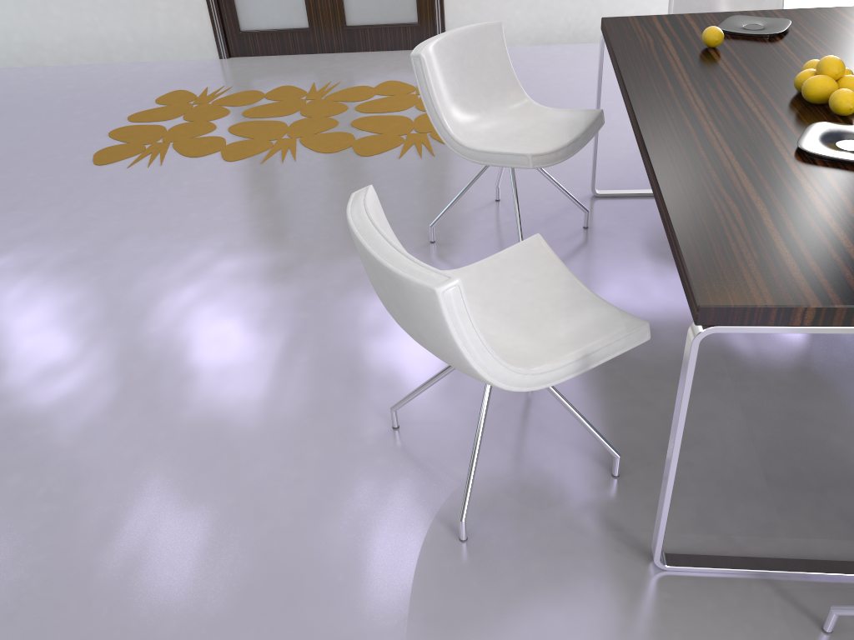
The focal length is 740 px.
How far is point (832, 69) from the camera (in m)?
2.043
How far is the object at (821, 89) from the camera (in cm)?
206.2
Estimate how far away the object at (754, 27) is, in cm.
270.7
